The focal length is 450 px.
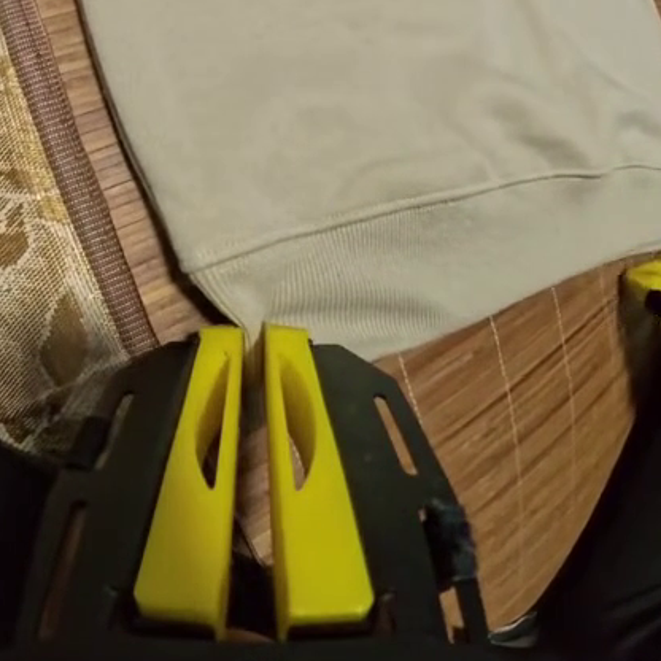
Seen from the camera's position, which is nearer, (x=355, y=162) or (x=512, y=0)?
(x=355, y=162)

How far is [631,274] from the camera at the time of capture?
320mm

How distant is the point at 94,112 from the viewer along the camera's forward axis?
0.474ft

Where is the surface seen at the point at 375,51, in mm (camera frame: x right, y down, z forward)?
(26, -136, 198)

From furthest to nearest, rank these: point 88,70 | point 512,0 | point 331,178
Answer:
1. point 512,0
2. point 331,178
3. point 88,70

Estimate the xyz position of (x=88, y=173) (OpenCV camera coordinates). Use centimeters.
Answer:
(-8.9, -6.0, 14.6)

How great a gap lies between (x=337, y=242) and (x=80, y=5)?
5.81 inches

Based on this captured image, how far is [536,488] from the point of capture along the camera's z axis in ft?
0.96

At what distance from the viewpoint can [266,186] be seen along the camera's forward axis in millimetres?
177

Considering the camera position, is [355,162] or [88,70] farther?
[355,162]

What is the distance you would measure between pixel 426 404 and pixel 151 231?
0.15 meters

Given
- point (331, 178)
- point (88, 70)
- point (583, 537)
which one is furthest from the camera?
point (583, 537)

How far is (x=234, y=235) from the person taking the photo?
16.9 centimetres

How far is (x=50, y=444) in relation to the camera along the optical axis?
0.513 feet

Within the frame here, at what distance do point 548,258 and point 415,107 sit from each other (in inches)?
4.85

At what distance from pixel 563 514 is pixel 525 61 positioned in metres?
0.33

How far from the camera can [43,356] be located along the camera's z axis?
151mm

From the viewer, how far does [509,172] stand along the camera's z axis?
0.770 feet

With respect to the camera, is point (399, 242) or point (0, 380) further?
point (399, 242)

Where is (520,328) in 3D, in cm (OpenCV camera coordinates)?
(11.4, -0.2, 25.9)

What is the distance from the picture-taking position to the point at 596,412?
32.6 centimetres

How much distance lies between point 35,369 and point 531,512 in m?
0.32

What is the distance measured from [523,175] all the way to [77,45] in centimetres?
23.4
